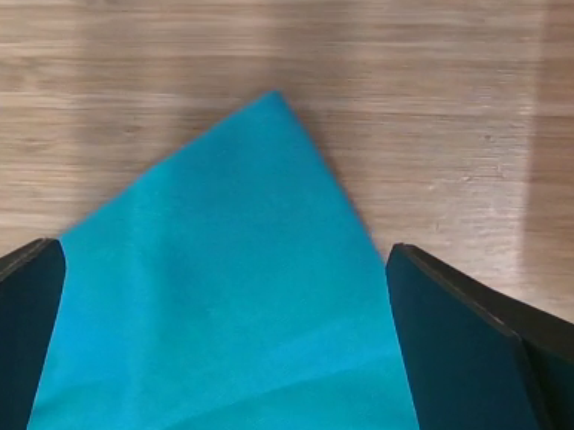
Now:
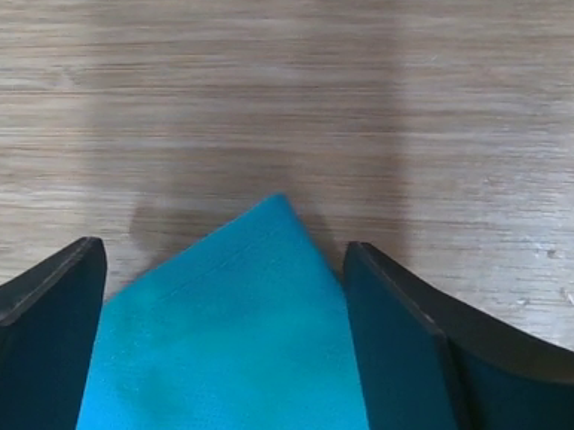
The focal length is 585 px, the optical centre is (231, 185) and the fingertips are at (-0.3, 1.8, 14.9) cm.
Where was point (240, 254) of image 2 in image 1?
[242, 142]
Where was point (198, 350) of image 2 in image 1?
[205, 224]
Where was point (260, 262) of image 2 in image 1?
[260, 148]
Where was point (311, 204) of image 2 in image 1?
[302, 101]
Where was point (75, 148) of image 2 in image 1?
[105, 57]
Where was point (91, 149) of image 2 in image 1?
[119, 58]
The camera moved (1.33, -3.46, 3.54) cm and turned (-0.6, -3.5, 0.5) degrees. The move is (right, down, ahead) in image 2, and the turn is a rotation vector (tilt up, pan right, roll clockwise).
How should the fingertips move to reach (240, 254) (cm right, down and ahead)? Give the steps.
Match in image 1: (242, 142)
Lens distortion: small
Without the rotation = (242, 142) rotated by (0.6, 3.5, -0.5) degrees = (277, 135)
Disparity in y = 135 - 254 = -119 px
Pixels from centre = 135 - 185 = -50 px
Depth = (focal length * move down - pixels from centre * move ahead) / disparity = (585 * (-3.46) - (-50) * 3.54) / (-119) = (-2024.1 - (-177)) / (-119) = -1847.1 / (-119) = 15.5 cm
Right of the camera = (x - centre x) * depth / focal length = (240 - 231) * 15.5 / 585 = 0.2 cm
Down from the camera = (y - centre y) * depth / focal length = (254 - 185) * 15.5 / 585 = 1.8 cm
Offset = (right, down, depth) - fingertips = (0.2, 1.8, 15.5) - (-0.3, 1.8, 14.9) = (0.5, 0.0, 0.6) cm
Between the fingers? yes
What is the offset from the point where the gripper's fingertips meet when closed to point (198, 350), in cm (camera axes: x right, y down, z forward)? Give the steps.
Match in image 1: (205, 224)
Lens distortion: small
Without the rotation = (205, 224) rotated by (0.6, 3.5, -0.5) degrees = (241, 218)
Disparity in y = 218 - 350 = -132 px
Pixels from centre = 218 - 185 = 33 px
Depth = (focal length * move down - pixels from centre * move ahead) / disparity = (585 * (-3.46) - 33 * 3.54) / (-132) = (-2024.1 - 116.82) / (-132) = -2140.92 / (-132) = 16.2 cm
Right of the camera = (x - centre x) * depth / focal length = (198 - 231) * 16.2 / 585 = -0.9 cm
Down from the camera = (y - centre y) * depth / focal length = (350 - 185) * 16.2 / 585 = 4.6 cm
Offset = (right, down, depth) - fingertips = (-0.9, 4.6, 16.2) - (-0.3, 1.8, 14.9) = (-0.6, 2.8, 1.3) cm
Between the fingers? no
